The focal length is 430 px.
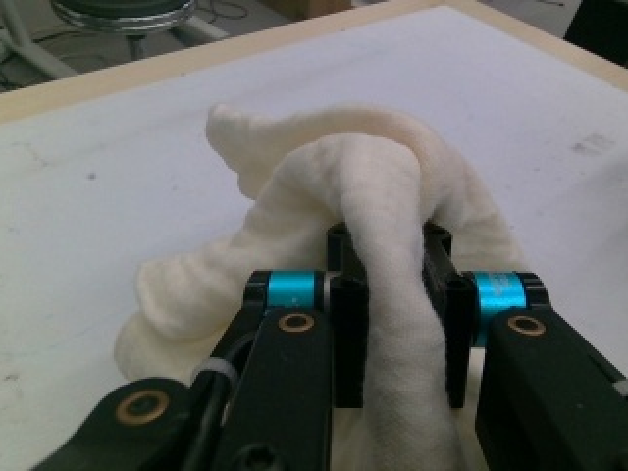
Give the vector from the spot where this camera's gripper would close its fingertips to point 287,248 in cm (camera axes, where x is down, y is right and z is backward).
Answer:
(-0.4, -2.5, -1.6)

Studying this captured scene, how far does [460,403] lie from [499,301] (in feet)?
0.07

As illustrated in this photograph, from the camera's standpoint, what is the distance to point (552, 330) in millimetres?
67

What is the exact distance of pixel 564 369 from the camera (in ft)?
0.19

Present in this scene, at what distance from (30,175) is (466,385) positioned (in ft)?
1.05

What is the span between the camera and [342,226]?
0.10 m

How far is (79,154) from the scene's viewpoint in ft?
1.05

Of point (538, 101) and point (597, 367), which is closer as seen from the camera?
point (597, 367)

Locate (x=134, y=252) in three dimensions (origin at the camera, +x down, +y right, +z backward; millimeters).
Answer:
(10, -108, -264)

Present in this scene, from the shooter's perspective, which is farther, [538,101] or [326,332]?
[538,101]

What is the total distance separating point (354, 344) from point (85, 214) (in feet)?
0.83

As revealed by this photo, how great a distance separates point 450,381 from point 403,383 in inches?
0.47

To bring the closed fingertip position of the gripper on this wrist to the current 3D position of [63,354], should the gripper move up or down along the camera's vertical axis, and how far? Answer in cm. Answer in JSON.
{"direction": "down", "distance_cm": 5.1}

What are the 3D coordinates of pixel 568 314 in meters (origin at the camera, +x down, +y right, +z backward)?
(0.050, 0.159, -0.255)

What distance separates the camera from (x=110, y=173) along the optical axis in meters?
0.31

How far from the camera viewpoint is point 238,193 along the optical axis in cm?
30.6

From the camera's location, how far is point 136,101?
37.2 centimetres

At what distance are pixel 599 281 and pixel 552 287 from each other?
0.04m

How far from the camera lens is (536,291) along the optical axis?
80 mm

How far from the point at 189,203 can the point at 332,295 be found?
23.4cm

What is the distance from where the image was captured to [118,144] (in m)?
0.33

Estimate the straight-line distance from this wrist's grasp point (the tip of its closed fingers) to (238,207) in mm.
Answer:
199

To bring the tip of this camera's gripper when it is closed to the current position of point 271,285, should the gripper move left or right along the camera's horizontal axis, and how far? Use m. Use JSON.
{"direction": "left", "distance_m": 0.026}

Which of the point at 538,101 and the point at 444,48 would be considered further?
the point at 444,48

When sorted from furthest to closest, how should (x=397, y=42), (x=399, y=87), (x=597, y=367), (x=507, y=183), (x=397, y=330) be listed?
(x=397, y=42) → (x=399, y=87) → (x=507, y=183) → (x=397, y=330) → (x=597, y=367)

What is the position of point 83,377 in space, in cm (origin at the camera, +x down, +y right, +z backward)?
(6.9, -11.1, -21.2)

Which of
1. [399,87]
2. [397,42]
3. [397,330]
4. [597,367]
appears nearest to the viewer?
[597,367]
